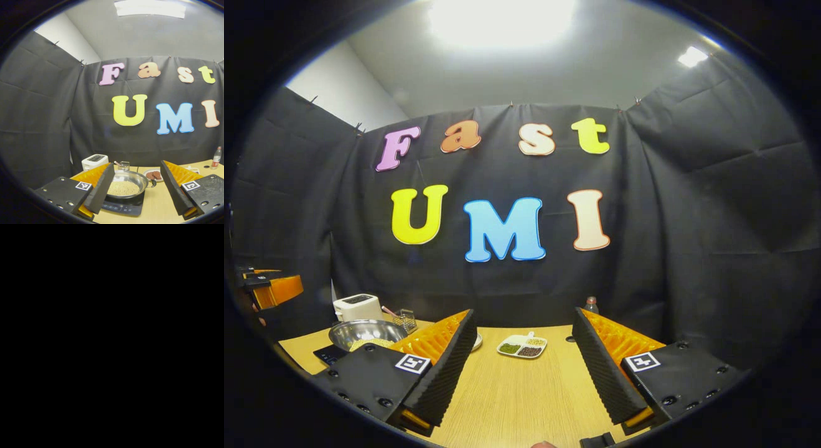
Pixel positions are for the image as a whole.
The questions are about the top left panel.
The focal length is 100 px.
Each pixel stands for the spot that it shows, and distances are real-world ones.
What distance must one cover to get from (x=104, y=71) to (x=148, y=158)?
1.26m

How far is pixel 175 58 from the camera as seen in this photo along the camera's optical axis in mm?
922

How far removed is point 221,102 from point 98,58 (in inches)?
114.05

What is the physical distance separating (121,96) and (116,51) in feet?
6.63

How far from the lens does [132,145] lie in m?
0.91

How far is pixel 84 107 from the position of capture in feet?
3.73

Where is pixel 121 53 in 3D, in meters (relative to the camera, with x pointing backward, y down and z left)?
(-2.244, -1.795, -0.148)

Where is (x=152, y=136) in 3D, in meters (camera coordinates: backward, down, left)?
(-0.856, 0.266, -0.372)

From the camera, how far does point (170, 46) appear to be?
154.3cm

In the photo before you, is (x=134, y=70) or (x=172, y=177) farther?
(x=134, y=70)

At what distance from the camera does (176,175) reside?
7.1 centimetres

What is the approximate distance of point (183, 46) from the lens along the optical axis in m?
1.38

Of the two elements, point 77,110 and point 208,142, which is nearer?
point 208,142

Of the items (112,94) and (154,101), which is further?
(112,94)

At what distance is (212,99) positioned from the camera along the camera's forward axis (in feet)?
2.13

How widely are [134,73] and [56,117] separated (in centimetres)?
104.8

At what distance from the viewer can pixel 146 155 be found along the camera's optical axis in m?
0.84
